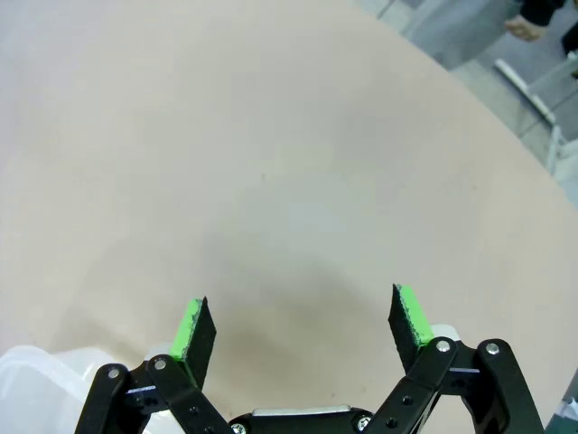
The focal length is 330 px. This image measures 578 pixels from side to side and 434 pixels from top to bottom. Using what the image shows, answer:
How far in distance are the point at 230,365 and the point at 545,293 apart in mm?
324

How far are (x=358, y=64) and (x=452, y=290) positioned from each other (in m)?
0.214

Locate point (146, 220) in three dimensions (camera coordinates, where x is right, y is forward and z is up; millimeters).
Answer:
(-106, 229, 3)

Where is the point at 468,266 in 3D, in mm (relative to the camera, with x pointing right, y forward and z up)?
(158, 258, -38)

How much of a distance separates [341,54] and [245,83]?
0.091 meters

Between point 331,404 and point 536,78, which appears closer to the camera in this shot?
point 331,404

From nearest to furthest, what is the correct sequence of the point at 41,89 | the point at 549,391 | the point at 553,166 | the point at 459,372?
the point at 459,372 < the point at 41,89 < the point at 549,391 < the point at 553,166

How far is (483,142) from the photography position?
27.4cm

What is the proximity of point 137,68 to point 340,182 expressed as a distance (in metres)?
0.198

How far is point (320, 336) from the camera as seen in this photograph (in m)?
0.236

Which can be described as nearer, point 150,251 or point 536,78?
point 150,251

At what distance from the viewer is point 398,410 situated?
2.72 inches

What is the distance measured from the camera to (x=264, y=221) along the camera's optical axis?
0.784 ft

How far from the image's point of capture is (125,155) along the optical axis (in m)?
0.231

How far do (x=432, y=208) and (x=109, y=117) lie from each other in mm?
279

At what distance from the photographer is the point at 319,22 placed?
0.263 metres

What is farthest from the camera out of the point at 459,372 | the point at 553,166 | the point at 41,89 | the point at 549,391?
the point at 553,166

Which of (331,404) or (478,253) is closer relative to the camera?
(331,404)

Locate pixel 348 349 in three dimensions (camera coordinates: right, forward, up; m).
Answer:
(0.045, 0.237, -0.097)

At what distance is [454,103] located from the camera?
27.3cm

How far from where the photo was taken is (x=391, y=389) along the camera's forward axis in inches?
9.39

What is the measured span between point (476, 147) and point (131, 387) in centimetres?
31.9

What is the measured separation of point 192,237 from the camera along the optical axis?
23.2 cm
